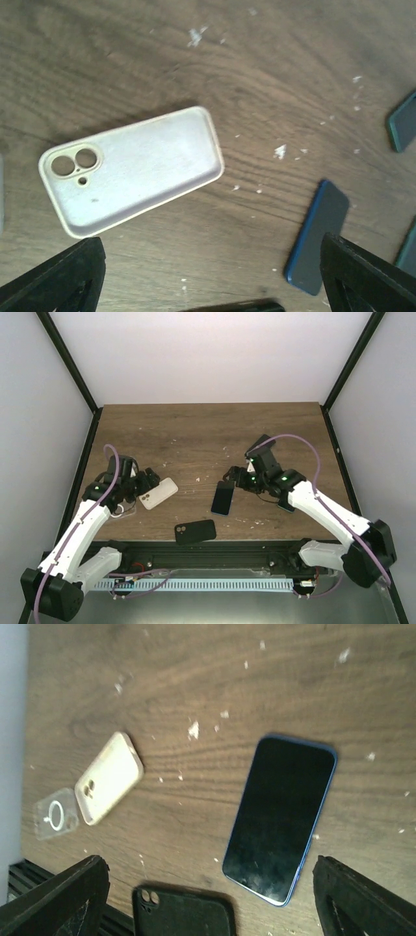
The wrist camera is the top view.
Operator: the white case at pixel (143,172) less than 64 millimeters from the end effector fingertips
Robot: No
